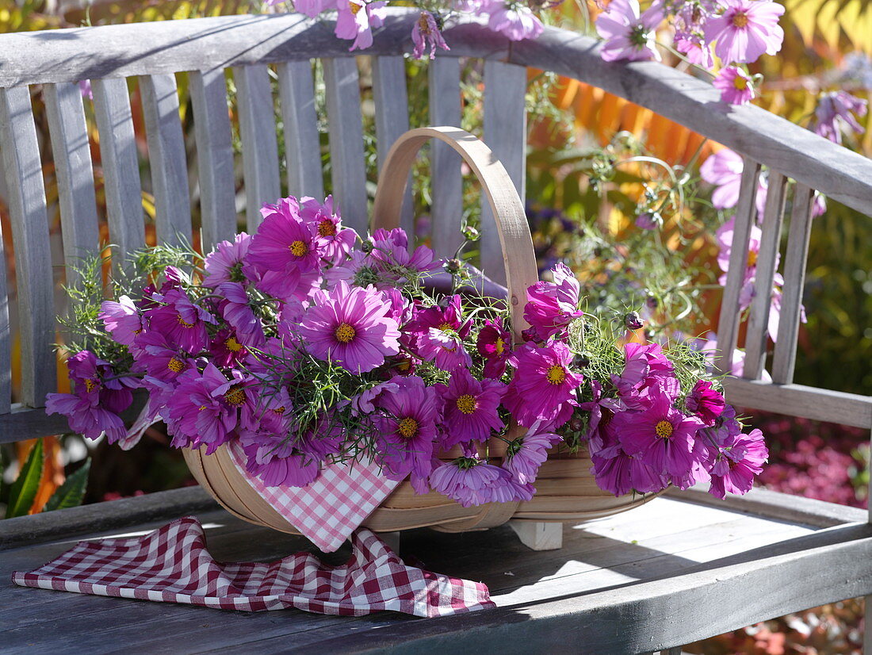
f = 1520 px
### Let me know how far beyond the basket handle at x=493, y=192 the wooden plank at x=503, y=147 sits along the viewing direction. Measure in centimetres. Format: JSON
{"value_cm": 41}

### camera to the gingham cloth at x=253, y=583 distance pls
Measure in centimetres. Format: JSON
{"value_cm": 123}

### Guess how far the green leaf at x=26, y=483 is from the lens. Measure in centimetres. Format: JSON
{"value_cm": 168}

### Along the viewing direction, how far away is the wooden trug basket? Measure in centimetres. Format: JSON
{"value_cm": 120}

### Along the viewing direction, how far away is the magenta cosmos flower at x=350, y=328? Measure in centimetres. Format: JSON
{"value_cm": 113}

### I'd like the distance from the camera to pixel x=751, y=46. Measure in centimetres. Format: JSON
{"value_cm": 143}

